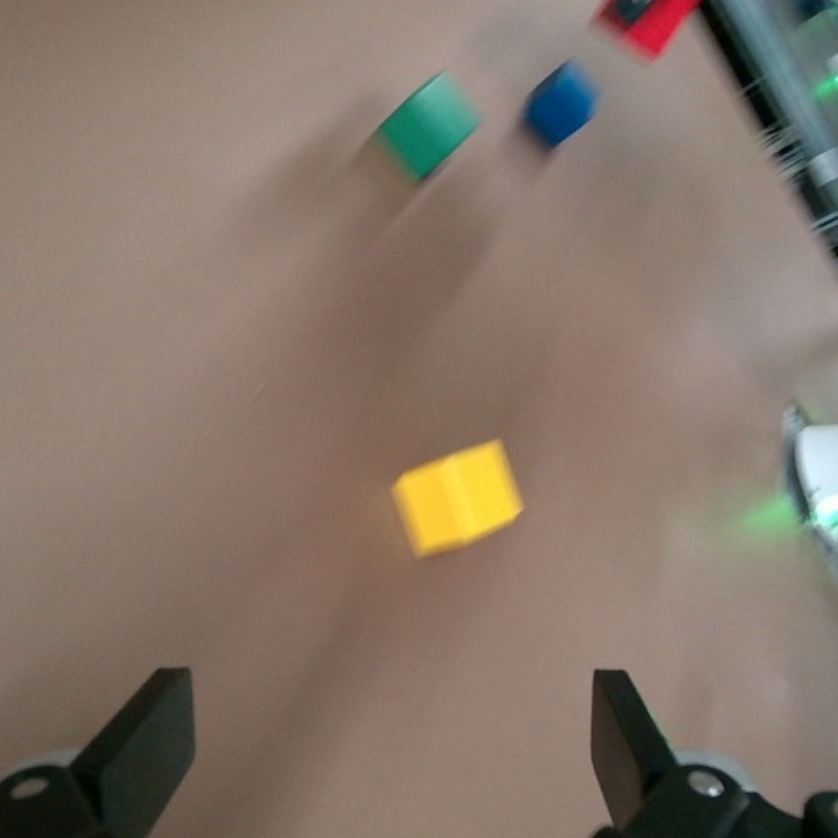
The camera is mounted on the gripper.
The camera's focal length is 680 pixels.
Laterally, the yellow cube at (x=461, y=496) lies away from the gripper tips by 24mm right.
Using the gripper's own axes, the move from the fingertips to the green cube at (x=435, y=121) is 8mm right, 258mm up and 361mm forward.
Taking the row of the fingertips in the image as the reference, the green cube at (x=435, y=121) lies above it.
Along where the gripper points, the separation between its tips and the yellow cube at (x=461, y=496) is 253mm.
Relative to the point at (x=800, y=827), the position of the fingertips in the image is higher.
